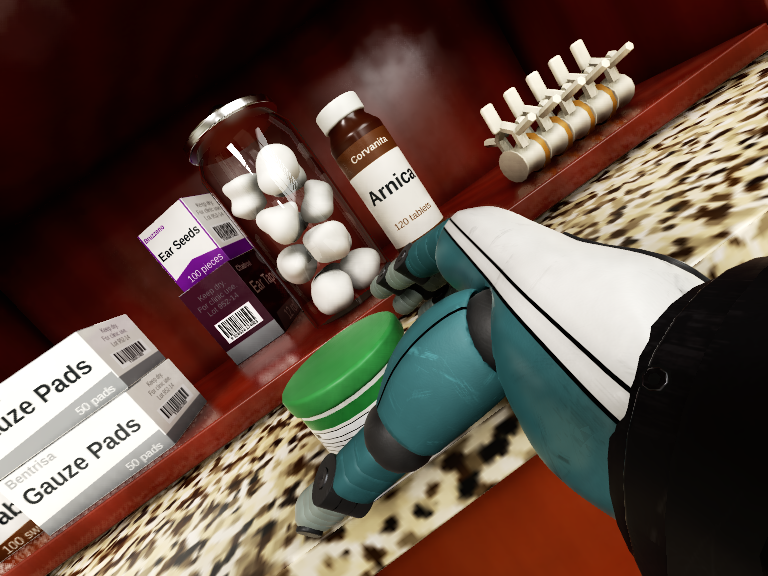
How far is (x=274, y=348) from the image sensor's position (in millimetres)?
430

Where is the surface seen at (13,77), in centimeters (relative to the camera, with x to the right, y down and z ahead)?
(-32.9, -18.7, 33.0)

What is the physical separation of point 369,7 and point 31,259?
629mm

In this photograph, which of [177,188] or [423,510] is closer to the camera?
[423,510]

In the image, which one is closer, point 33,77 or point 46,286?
point 33,77

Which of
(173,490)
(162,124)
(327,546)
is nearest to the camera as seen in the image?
(327,546)

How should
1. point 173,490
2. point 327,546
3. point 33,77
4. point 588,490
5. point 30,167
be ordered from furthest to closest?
point 30,167 → point 33,77 → point 173,490 → point 327,546 → point 588,490

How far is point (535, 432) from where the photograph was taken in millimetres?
70

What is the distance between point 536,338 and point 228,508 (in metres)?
0.224

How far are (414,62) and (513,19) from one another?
15.7 cm

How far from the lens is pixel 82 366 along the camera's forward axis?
305mm

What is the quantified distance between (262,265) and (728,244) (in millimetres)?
515

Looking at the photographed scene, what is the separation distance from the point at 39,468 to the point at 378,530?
12.83 inches

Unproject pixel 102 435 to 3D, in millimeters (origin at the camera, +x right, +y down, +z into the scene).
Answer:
(-234, 123, 309)

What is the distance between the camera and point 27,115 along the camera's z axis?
377 mm

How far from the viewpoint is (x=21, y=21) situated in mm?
292

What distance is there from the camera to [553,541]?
0.181 meters

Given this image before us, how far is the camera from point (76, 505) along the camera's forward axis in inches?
12.37

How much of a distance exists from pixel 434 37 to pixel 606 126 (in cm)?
35.5

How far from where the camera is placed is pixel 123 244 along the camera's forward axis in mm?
564

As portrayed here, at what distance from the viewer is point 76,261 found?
55.9cm

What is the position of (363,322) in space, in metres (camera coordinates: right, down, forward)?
(-0.011, 0.019, 0.201)

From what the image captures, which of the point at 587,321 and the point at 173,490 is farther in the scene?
the point at 173,490
